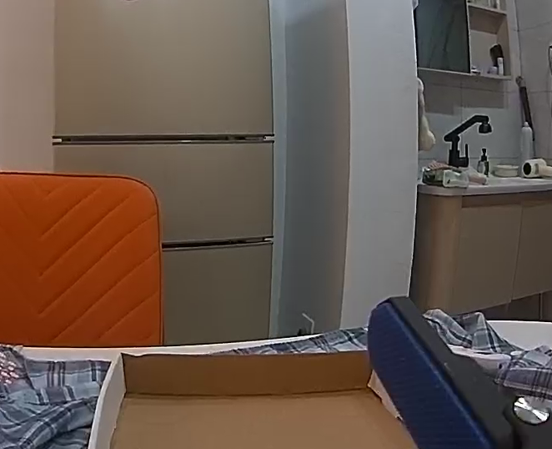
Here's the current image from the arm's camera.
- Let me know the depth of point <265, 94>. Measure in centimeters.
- 119.4 cm
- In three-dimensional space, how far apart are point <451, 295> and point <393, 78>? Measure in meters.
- 0.702 m
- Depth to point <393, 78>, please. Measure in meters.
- 1.403 m
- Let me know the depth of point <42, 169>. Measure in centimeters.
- 148.6 cm
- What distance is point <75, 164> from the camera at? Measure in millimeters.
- 1056 mm
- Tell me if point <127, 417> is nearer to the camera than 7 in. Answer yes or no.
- no
